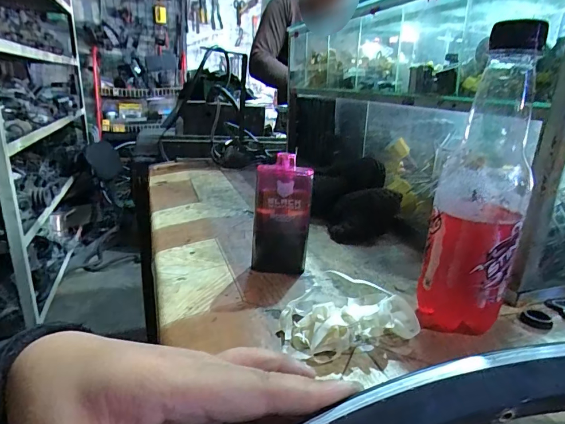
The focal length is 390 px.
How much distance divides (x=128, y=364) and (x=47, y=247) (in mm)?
1887

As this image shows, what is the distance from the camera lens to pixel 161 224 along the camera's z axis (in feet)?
1.545

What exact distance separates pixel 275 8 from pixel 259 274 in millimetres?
1306

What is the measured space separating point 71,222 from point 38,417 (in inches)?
96.80

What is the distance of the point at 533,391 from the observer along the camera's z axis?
15.8 centimetres

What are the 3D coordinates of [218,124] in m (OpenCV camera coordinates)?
(-0.139, -0.189, 0.834)

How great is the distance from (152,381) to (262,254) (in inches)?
7.80

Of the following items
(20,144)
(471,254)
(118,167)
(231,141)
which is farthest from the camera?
(118,167)

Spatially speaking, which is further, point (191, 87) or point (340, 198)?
point (191, 87)

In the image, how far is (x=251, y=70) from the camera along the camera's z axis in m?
1.597

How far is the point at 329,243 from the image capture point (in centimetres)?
41.6

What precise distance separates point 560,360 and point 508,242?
96 millimetres

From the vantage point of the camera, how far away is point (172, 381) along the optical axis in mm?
149

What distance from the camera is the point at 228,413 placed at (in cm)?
14.8

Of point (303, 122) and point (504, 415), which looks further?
point (303, 122)

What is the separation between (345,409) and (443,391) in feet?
0.137

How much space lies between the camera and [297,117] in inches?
32.70

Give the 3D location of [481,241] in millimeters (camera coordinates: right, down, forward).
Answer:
(126, 19, 245)

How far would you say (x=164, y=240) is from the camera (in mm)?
416

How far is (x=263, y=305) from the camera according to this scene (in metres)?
0.287

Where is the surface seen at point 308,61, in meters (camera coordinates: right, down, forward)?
(0.046, -0.269, 0.691)

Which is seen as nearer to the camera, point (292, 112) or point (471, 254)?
point (471, 254)

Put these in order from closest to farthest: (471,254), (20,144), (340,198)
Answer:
(471,254)
(340,198)
(20,144)
